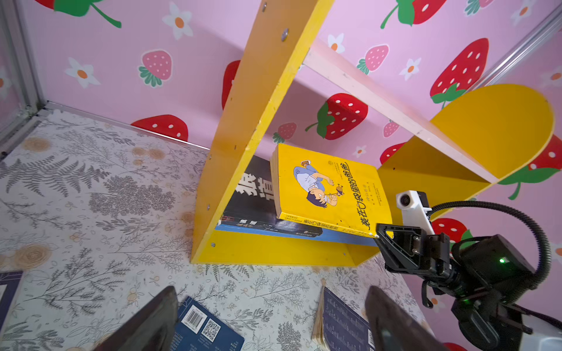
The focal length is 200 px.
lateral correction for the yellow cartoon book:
right
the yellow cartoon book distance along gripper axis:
22.8 centimeters
